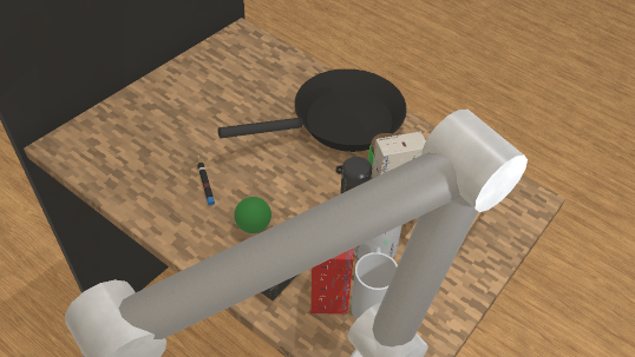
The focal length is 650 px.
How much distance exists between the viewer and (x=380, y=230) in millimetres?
711

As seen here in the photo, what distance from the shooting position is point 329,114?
1.420 metres

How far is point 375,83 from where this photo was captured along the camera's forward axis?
145.4 cm

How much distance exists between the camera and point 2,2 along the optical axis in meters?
1.146

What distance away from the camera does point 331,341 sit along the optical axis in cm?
107.2

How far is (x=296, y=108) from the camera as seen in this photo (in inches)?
54.05

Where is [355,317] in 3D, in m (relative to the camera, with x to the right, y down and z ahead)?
(0.065, 0.235, 1.096)

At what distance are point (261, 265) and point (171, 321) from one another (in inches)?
4.65

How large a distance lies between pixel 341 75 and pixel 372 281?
54.1cm

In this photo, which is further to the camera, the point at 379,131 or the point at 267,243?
the point at 379,131

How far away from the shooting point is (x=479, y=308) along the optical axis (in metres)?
1.115

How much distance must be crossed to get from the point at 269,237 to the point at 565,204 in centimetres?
171.1

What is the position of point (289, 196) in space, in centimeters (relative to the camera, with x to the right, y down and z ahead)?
(-5.3, 3.4, 127.3)

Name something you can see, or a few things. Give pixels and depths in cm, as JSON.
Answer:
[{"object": "pan", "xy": [339, 110], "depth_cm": 143.1}, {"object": "mug", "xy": [373, 276], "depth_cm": 109.9}, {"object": "ball", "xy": [253, 215], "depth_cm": 116.6}]

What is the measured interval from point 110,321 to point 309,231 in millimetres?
240

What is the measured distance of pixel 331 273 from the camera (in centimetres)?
101.2
